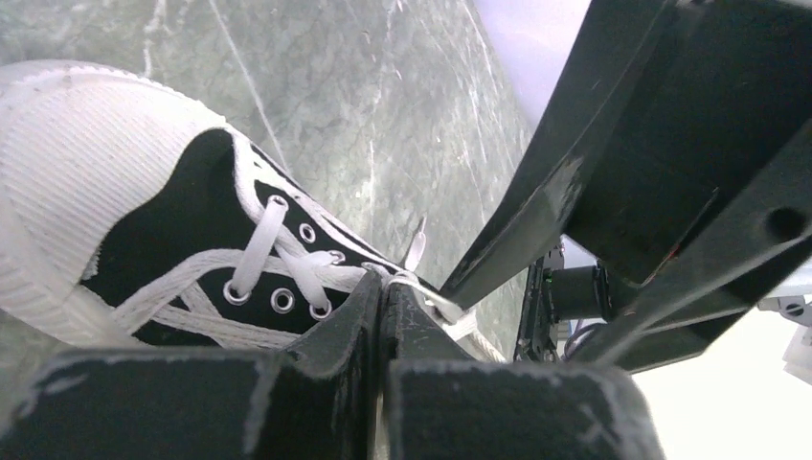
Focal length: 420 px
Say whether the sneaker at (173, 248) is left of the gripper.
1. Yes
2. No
1
